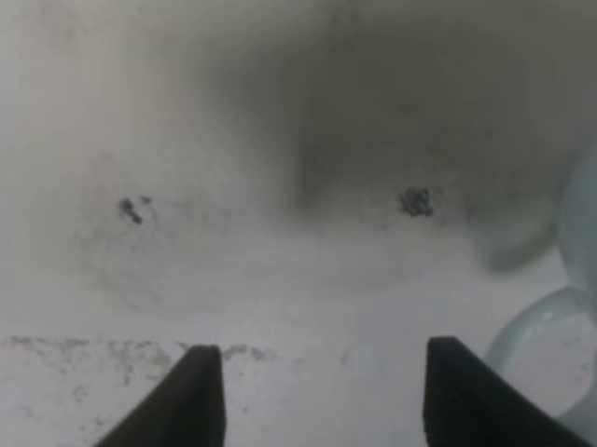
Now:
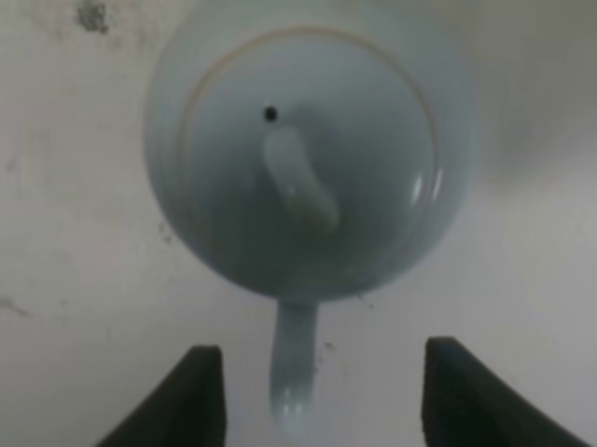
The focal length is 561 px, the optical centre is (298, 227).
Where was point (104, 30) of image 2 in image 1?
[429, 212]
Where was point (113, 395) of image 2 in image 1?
out of view
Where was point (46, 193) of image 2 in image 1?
[383, 378]
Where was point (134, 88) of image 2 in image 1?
[465, 260]
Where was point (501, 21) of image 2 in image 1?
out of view
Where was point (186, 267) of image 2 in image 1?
hidden
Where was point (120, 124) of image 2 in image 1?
[454, 296]
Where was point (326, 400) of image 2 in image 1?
out of view
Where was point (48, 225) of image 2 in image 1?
[388, 410]
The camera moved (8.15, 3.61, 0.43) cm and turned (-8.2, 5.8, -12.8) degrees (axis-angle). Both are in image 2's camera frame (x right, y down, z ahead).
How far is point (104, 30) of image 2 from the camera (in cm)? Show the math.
Same point in image 1: (429, 212)
Lens distortion: small
With the camera's turn undone = (429, 212) rotated by (8.2, -5.8, 12.8) degrees = (381, 156)
Parallax in x = 381 - 104 = 277 px
Pixels from centre = 381 - 298 = 83 px
Depth = (focal length × move right - pixels from centre × move ahead) / parallax = (561 × 8.15 - 83 × 0.43) / 277 = (4572.15 - 35.69) / 277 = 4536.46 / 277 = 16.4 cm
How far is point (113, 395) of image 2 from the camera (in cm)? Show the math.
Same point in image 1: out of view, so can't triangulate
Depth by eye ≈ 20.7 cm
